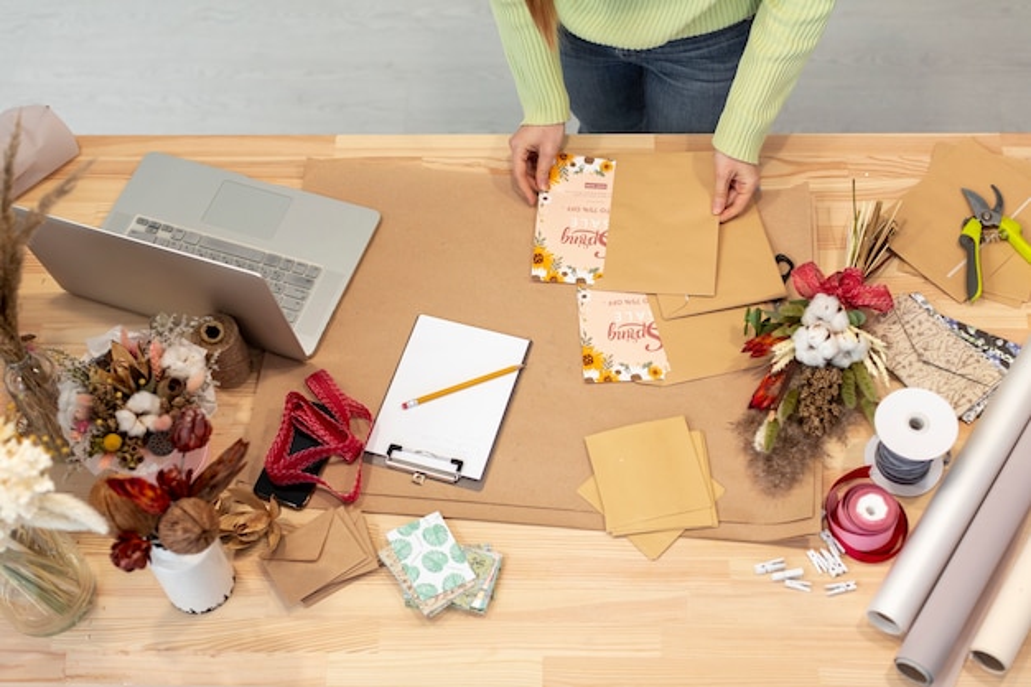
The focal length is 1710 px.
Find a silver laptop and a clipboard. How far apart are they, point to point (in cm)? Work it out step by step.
Silver laptop: at (214, 252), depth ≈ 204.9 cm
Clipboard: at (450, 414), depth ≈ 191.8 cm
Gap across the image ≈ 34.3 cm
Depth gap = 204.9 − 191.8 = 13.1 cm
Distance = √(gap across the image² + depth gap²) = √(34.3² + 13.1²) = 36.7 cm
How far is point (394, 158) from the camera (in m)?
2.134
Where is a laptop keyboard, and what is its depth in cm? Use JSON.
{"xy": [237, 256], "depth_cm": 204.2}
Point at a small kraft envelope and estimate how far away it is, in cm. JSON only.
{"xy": [934, 356], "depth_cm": 190.6}
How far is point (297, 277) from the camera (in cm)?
202.1
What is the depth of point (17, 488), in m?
1.585
